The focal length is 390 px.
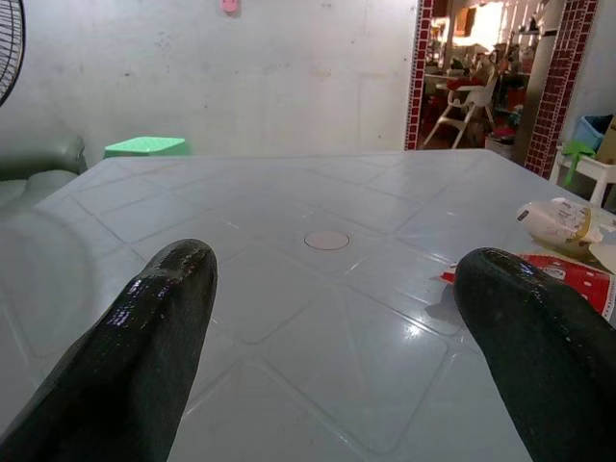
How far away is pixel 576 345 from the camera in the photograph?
0.066 meters

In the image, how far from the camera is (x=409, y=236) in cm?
43.6

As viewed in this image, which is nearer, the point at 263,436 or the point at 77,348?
the point at 77,348

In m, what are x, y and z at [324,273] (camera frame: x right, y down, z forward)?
(0.013, 0.040, 0.361)

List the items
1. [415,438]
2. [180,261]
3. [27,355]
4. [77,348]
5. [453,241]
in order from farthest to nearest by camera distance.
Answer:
[453,241]
[27,355]
[415,438]
[180,261]
[77,348]

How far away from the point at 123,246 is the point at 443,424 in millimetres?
349

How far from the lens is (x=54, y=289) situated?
339 millimetres

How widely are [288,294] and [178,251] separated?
0.803ft

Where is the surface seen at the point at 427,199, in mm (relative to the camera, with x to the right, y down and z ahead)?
(162, -43, 545)

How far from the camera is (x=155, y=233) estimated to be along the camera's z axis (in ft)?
1.458

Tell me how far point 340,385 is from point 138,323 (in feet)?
0.643

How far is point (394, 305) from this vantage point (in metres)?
0.314

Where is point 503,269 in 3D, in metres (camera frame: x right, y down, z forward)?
(0.042, 0.008, 0.085)

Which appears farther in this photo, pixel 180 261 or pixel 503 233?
pixel 503 233

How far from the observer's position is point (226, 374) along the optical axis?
246 millimetres

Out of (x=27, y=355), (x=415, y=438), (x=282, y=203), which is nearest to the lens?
(x=415, y=438)

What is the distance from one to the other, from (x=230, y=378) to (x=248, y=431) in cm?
4.1

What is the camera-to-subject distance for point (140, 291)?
7.3 cm

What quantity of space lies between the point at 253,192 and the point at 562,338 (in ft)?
1.728

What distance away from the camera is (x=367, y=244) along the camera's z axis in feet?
1.365

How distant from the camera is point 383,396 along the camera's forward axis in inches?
9.08

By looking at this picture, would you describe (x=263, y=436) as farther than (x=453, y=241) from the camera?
No

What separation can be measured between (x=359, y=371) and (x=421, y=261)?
16.4cm
